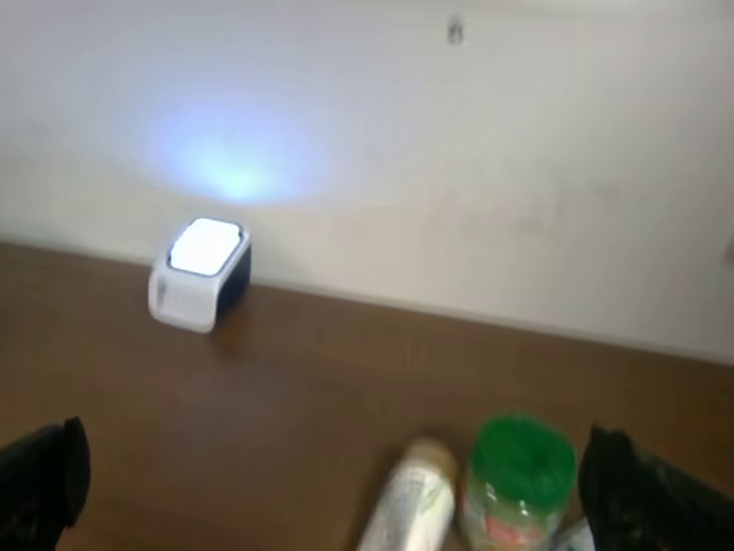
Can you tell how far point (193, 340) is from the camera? approx. 54.2 centimeters
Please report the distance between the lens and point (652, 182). approx. 55.9 centimeters
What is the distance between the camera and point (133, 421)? approx. 42.6 centimeters
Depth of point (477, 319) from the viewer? approx. 65.5 centimeters
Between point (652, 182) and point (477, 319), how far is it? approx. 24.6 centimeters
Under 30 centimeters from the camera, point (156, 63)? no
